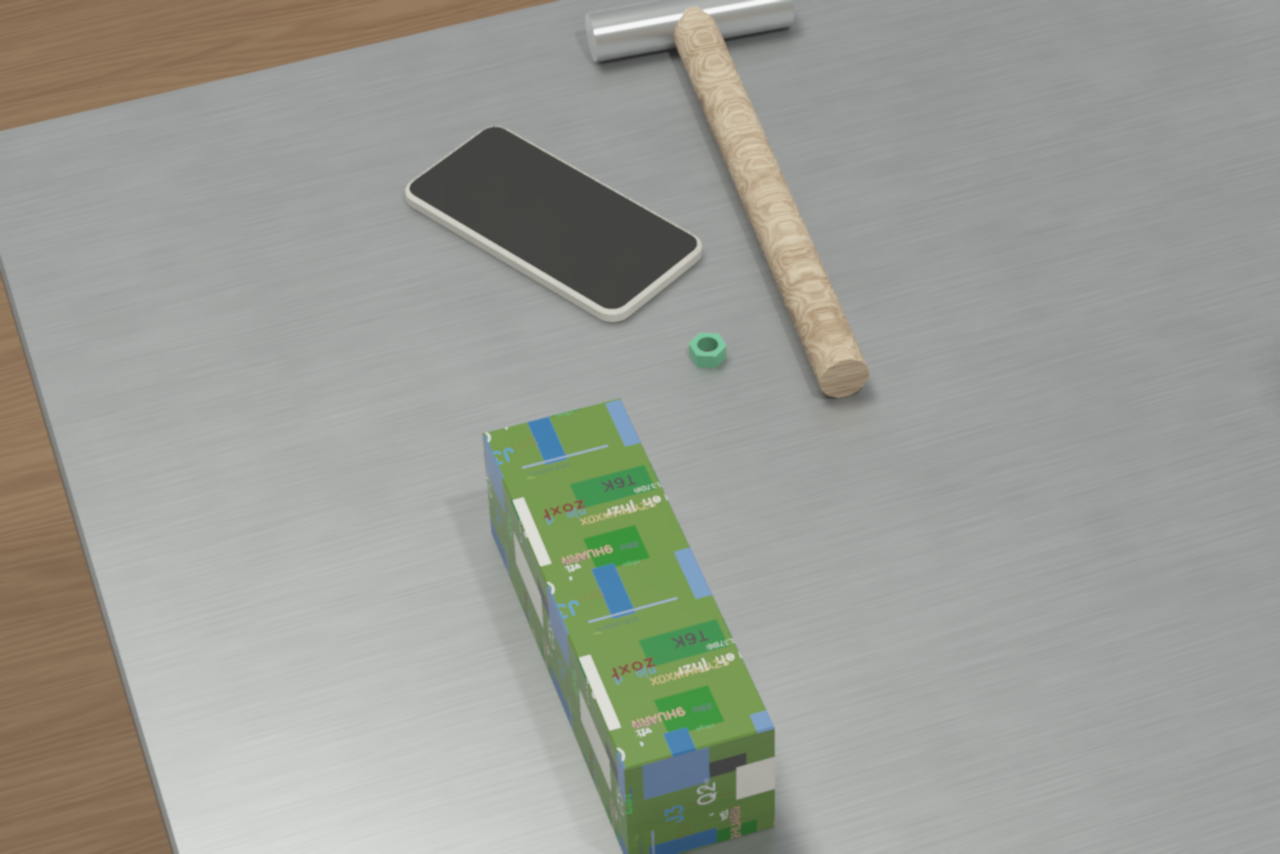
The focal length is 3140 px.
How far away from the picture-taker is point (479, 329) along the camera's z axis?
1.561 meters

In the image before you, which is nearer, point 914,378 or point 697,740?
point 697,740

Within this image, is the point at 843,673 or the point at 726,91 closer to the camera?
the point at 843,673

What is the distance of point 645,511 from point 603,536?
0.92 inches

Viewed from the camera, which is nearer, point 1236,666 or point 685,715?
point 685,715

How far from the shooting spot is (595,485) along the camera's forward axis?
1390 mm

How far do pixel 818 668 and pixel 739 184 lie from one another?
1.017 feet

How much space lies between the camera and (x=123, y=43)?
3.081 meters

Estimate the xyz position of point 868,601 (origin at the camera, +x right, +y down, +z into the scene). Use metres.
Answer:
(0.104, 0.079, 1.428)

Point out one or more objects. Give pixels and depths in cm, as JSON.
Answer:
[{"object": "hammer", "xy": [745, 157], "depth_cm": 160.9}, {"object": "nut", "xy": [706, 344], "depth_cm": 154.3}]

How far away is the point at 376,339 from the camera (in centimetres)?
155.8

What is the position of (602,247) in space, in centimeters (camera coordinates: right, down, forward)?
(-1.9, -9.1, 158.8)

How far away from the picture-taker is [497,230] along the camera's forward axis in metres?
1.599

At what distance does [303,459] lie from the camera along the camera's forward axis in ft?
4.925

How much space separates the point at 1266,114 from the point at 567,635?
1.803 feet

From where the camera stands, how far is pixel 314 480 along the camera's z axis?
1.491 meters

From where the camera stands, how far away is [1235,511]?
146.1 centimetres

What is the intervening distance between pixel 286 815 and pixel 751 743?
210mm
